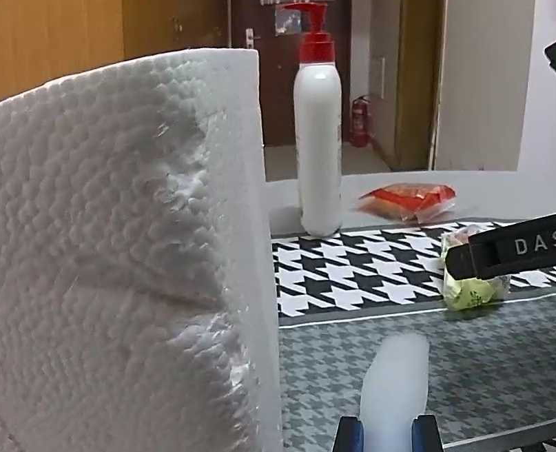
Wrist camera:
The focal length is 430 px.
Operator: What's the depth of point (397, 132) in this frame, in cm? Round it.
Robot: 279 centimeters
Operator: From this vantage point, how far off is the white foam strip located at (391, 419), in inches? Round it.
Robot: 5 inches
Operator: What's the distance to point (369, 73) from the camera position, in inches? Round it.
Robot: 141 inches
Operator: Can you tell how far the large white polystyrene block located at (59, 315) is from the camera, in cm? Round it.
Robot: 8 centimeters
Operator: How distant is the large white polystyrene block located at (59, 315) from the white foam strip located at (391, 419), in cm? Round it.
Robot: 10 centimeters
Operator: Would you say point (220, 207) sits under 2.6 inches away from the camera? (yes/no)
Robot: no
